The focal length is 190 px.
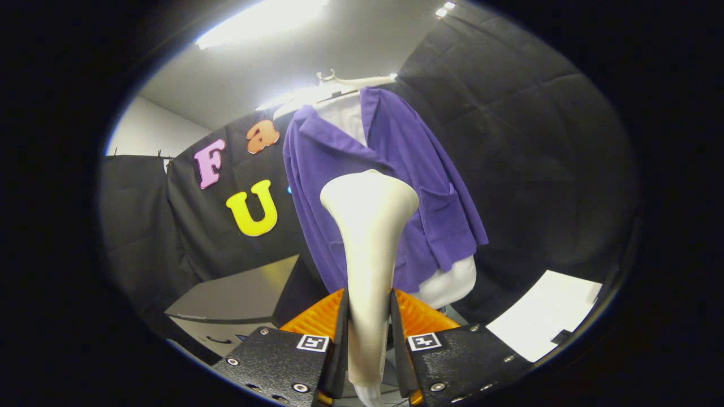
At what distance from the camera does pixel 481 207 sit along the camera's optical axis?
0.826 meters

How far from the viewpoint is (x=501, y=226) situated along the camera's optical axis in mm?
717

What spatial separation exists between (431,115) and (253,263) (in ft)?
4.764

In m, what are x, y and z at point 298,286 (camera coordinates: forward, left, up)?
(0.381, 0.161, -0.203)

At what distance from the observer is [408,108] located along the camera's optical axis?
15.95 inches

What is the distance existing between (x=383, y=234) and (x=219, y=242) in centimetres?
114.6

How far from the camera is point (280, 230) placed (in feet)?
3.066

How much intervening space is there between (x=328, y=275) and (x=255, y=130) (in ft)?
3.522

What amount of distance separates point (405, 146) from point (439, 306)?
1.589 feet

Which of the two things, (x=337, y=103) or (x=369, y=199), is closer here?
(x=369, y=199)

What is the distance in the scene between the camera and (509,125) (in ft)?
1.628

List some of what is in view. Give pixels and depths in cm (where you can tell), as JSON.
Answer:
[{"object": "white shirt", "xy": [346, 116], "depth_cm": 41.4}, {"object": "white garment steamer", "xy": [369, 226], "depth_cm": 14.4}, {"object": "purple jacket", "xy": [396, 169], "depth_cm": 40.5}, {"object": "pale hanger", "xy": [339, 85]}]

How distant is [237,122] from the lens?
33.74 inches

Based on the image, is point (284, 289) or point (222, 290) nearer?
point (284, 289)

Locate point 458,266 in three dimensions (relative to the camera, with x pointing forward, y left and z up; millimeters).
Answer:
(405, -227, -160)

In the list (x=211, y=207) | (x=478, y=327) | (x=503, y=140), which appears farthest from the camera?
(x=211, y=207)

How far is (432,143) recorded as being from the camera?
0.416 m

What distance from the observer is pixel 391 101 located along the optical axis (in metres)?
0.396
